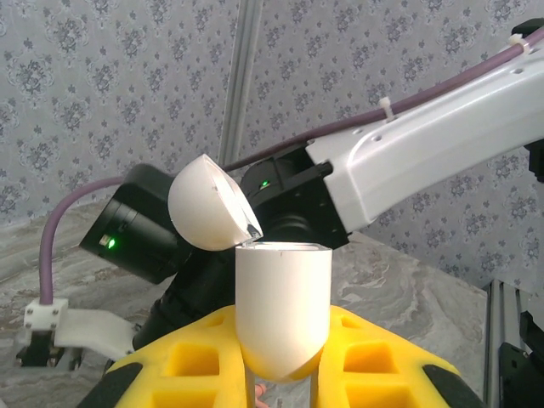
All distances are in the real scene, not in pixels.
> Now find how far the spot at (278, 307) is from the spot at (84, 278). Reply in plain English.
distance from the spot at (84, 278) to the spot at (278, 307) is roughly 48.5 cm
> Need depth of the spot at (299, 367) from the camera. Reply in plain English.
The spot at (299, 367) lies at roughly 6.7 cm from the camera.
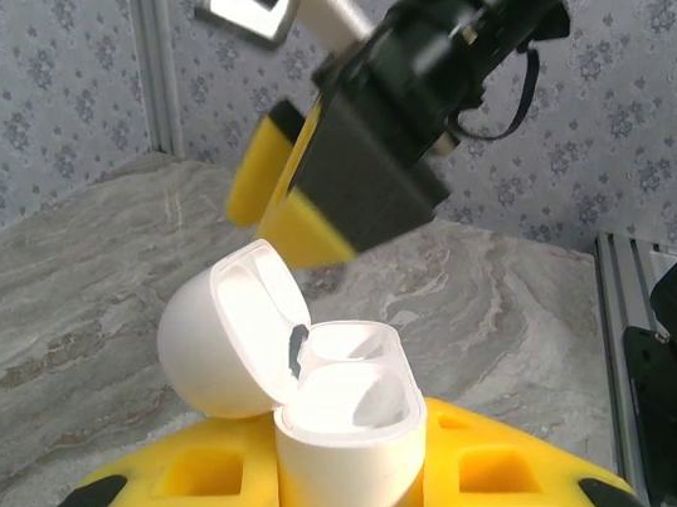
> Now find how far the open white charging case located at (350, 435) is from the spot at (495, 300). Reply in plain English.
distance from the spot at (495, 300) to the open white charging case located at (350, 435) is roughly 53.4 cm
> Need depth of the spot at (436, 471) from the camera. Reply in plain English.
The spot at (436, 471) lies at roughly 6.3 cm from the camera.
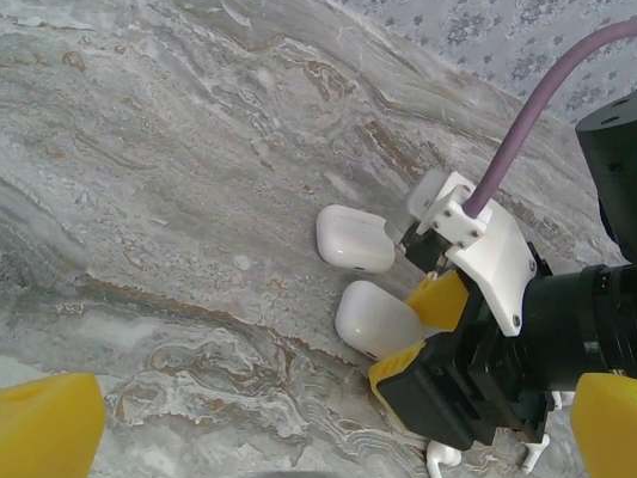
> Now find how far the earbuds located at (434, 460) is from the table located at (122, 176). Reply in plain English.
distance from the table located at (122, 176) to the earbuds located at (434, 460) is roughly 24.9 cm
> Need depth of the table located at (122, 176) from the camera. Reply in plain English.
The table located at (122, 176) lies at roughly 27.0 cm from the camera.
